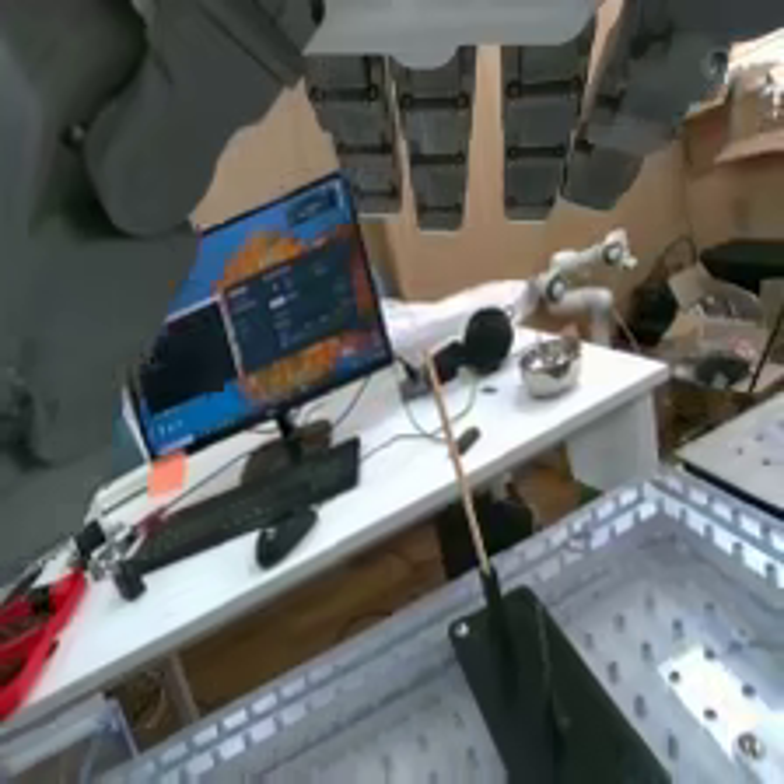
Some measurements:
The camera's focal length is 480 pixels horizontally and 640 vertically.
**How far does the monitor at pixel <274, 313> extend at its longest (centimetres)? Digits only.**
50.5

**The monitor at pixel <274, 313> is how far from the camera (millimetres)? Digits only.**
1007

